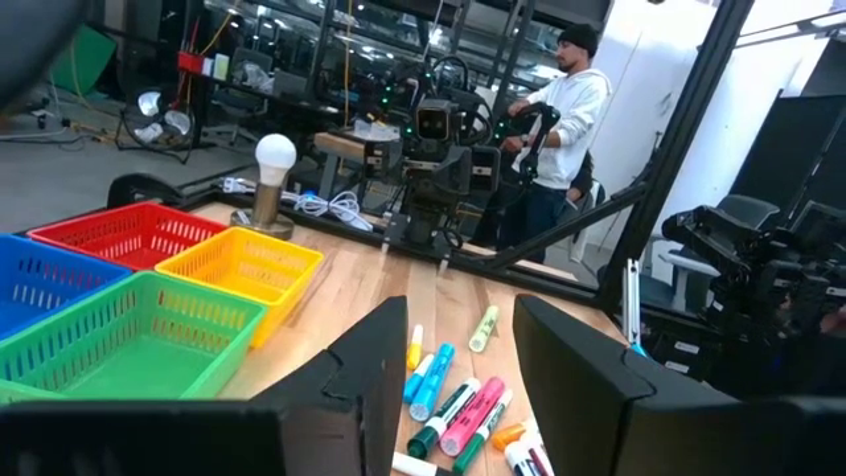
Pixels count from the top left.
Relative to my gripper, is the blue marker at x=424, y=401 on the left or the right? -> left
If I want the jaws centered on the blue marker at x=424, y=401 vertically in the wrist view, how far up or down do I go? -> down by 8.0 inches
fingertips—the pink marker at x=456, y=436 distance? -> about 11.0 inches
